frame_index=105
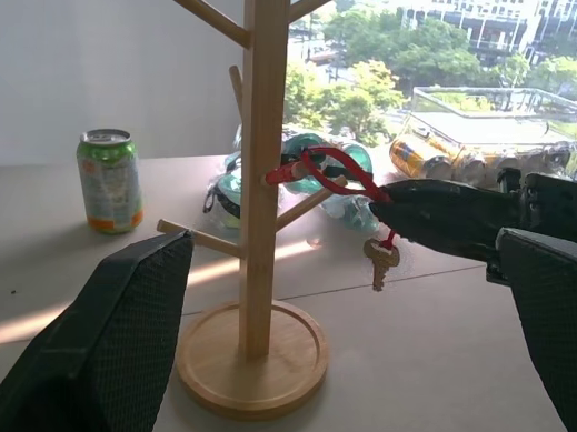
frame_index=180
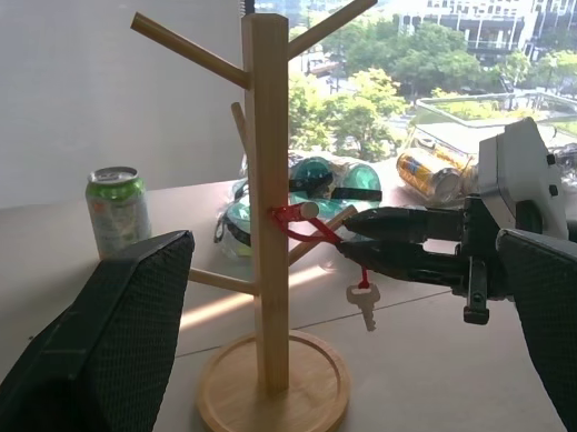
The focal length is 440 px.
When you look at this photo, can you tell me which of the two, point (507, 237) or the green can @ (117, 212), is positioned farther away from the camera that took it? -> The green can @ (117, 212)
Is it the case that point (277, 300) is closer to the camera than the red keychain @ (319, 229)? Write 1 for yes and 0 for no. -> 0
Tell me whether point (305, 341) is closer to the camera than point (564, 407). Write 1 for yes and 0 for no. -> 0
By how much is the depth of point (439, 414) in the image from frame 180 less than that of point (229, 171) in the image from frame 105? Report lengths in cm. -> 28.8 cm
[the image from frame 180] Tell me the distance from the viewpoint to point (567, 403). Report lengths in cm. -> ~7.0 cm
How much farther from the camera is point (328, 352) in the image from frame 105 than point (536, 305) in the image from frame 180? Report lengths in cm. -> 25.9 cm
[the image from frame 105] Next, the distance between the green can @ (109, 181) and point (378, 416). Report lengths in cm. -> ~36.1 cm
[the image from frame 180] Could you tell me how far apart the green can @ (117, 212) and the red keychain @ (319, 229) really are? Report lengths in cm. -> ~29.8 cm
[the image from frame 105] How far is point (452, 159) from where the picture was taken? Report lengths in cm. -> ~63.8 cm
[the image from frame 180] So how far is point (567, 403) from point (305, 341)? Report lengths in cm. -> ~31.8 cm
